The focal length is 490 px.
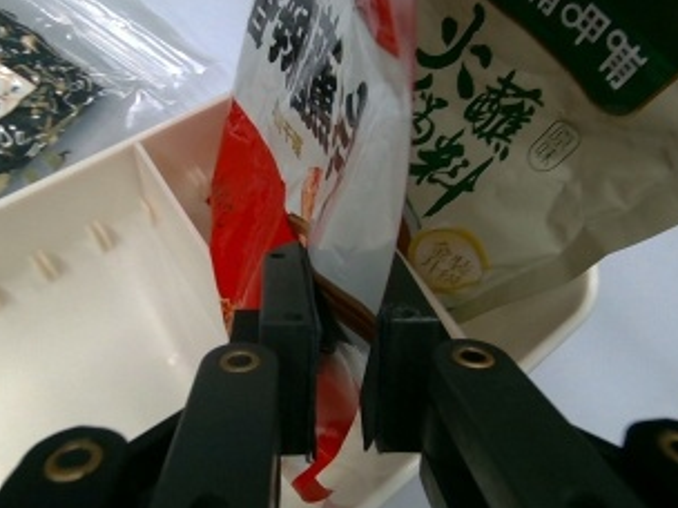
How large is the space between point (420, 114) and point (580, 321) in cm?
8.0

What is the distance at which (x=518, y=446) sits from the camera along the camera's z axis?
0.06m

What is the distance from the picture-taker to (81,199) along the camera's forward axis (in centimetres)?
17.8

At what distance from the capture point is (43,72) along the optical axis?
0.22 meters

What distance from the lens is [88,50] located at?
23.2cm

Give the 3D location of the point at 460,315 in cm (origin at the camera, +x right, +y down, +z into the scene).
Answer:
(4.3, 2.2, 17.9)

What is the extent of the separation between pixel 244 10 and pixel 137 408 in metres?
0.23

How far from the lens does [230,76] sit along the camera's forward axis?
0.26 meters

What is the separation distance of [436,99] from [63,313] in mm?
168

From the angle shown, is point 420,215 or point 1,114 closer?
point 420,215

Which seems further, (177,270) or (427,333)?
(177,270)

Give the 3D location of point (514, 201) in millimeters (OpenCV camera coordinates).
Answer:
(52, -16, 152)

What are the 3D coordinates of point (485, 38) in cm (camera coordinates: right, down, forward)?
(4.1, -6.0, 14.0)

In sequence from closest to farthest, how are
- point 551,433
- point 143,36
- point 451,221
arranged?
point 551,433
point 451,221
point 143,36

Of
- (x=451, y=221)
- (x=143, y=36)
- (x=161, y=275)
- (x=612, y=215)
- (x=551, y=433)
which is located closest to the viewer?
(x=551, y=433)

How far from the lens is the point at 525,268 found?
15.6 centimetres

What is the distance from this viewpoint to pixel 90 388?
0.18 metres

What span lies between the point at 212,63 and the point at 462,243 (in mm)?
172

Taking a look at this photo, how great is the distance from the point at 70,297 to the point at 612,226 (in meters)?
0.20

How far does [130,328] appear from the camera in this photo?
0.646ft

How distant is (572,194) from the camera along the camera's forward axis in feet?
0.46

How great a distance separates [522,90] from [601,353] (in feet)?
0.53

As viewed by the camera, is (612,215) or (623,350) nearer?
(612,215)
